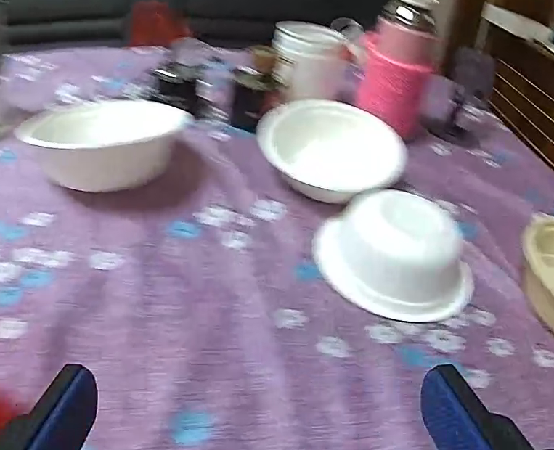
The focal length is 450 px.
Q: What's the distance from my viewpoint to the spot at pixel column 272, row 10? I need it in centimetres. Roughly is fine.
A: Approximately 143cm.
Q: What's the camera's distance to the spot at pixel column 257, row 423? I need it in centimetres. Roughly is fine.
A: That's 23cm.
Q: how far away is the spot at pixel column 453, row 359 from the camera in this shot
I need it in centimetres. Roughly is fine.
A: I'd say 28cm.
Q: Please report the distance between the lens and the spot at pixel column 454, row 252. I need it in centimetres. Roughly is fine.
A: 31cm, roughly.
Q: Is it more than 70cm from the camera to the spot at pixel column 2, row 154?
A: No
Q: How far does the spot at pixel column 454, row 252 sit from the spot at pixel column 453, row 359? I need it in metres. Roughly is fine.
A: I get 0.08m.
